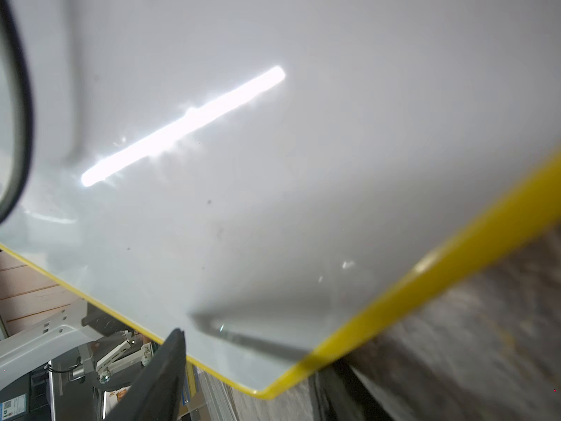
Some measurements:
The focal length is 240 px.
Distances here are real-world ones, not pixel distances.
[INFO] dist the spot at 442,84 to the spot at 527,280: 1.3in
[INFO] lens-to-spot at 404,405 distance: 2.7in
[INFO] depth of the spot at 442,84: 1.5in
